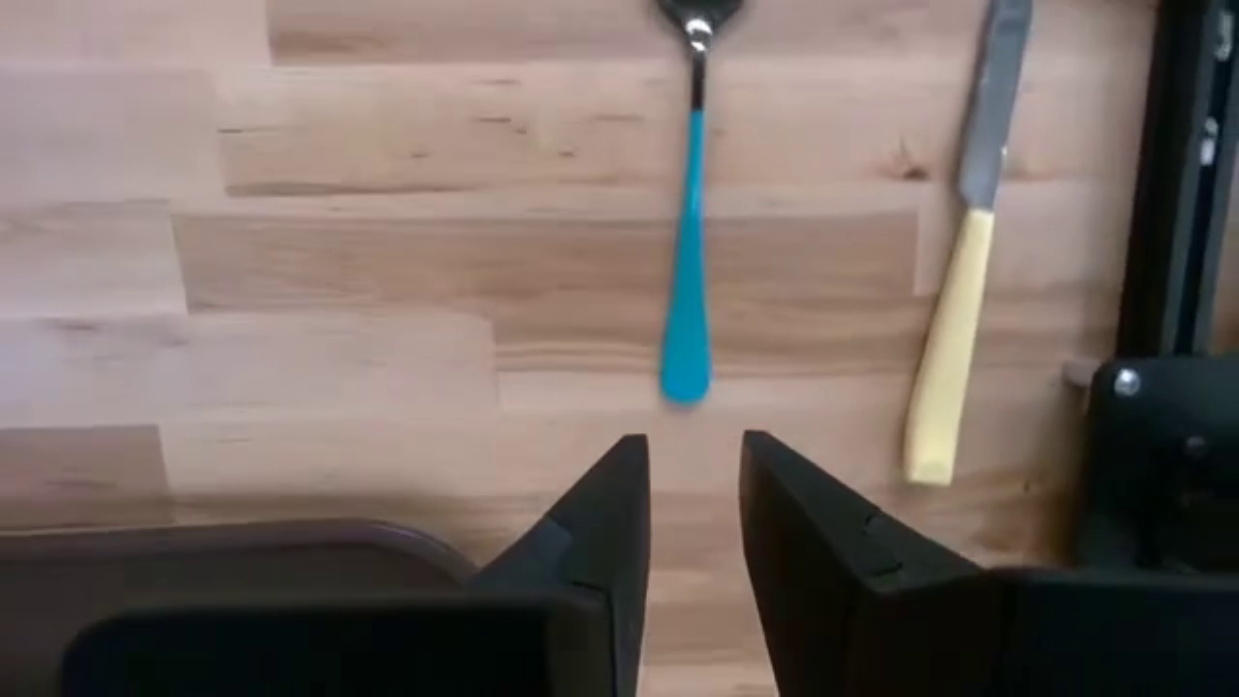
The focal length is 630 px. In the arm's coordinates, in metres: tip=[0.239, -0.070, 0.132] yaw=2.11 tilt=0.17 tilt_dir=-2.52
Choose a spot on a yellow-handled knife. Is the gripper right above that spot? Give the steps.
Yellow-handled knife: at (955, 320)
Spot straight below the gripper: (667, 329)
Offset right in the image ~ 0.115 m
Offset up in the image ~ 0.005 m
Image right, in the arm's axes = (cos(yaw), sin(yaw)) = (cos(2.11), sin(2.11)) = (-0.513, 0.858)
Image up, in the arm's axes = (-sin(yaw), cos(yaw)) = (-0.858, -0.513)
Move = offset right * image right + offset up * image up = 0.115 * (-0.513, 0.858) + 0.005 * (-0.858, -0.513) = (-0.063, 0.096) m
New position = tip + move = (0.239, -0.070) + (-0.063, 0.096) = (0.176, 0.026) m
Distance to move = sqrt((-0.063)**2 + 0.096**2) = 0.115 m
Lined up (within 0.02 m)? 0.115 >= 0.02, so no
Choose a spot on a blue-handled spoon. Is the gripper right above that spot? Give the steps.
Blue-handled spoon: at (686, 233)
Spot straight below the gripper: (667, 329)
Offset right in the image ~ 0.006 m
Offset up in the image ~ 0.038 m
Image right, in the arm's axes = (cos(yaw), sin(yaw)) = (cos(2.11), sin(2.11)) = (-0.513, 0.858)
Image up, in the arm's axes = (-sin(yaw), cos(yaw)) = (-0.858, -0.513)
Move = offset right * image right + offset up * image up = 0.006 * (-0.513, 0.858) + 0.038 * (-0.858, -0.513) = (-0.036, -0.014) m
New position = tip + move = (0.239, -0.070) + (-0.036, -0.014) = (0.203, -0.084) m
Distance to move = sqrt((-0.036)**2 + (-0.014)**2) = 0.039 m
Lined up (within 0.02 m)? 0.039 >= 0.02, so no
